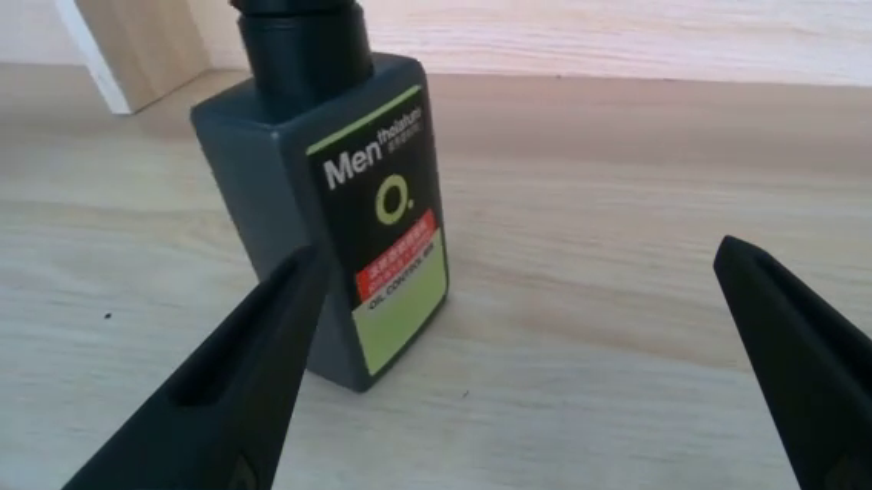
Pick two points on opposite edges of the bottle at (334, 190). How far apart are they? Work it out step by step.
Physical size: about 6.8 cm
Edges: (226, 204), (436, 178)
Apparent size = sqrt((436 - 226)^2 + (204 - 178)^2) = 212 px
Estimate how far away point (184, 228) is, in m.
0.28
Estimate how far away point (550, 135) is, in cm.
34.0
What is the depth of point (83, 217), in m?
0.29
